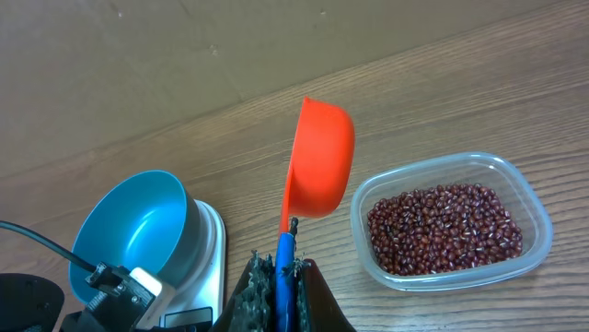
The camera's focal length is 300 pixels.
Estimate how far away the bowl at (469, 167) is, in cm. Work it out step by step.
Physical size: about 12.2 cm
Edges: (437, 157), (464, 286)
Size in pixels = sqrt((464 - 437)^2 + (286 - 157)^2) = 132 px
Distance from the camera = focal length * physical size / size in pixels = 300 * 12.2 / 132 = 27.7 cm
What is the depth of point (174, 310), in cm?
36.6
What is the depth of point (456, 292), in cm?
29.6
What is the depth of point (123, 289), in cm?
26.2
